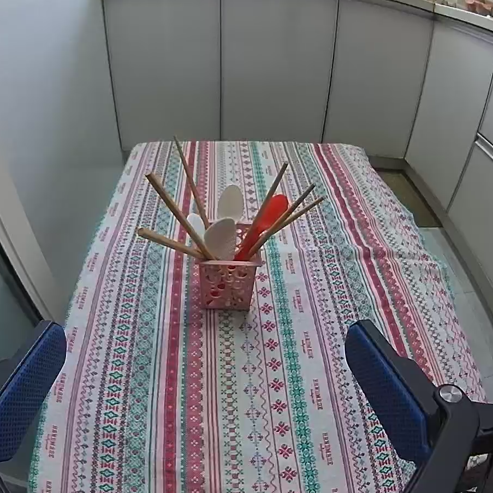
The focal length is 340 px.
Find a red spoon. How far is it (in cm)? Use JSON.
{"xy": [277, 205], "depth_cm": 36.9}
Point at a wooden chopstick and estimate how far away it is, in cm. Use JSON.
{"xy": [164, 195], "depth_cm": 33.1}
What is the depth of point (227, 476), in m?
0.283
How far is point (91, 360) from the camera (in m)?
0.389
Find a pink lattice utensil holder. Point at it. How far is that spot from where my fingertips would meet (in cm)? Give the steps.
Where the fingertips would meet: at (207, 314), depth ≈ 13.1 cm
Pink lattice utensil holder: at (225, 281), depth ≈ 41.6 cm
Forward = object depth − fingertip depth = 41.6 − 13.1 = 28.5 cm
Right of the fingertips ≈ 2.2 cm
Down from the fingertips ≈ 3.3 cm
Total distance = √(forward² + right² + down²) = √(28.5² + 2.2² + 3.3²) = 28.8 cm
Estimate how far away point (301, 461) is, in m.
0.293
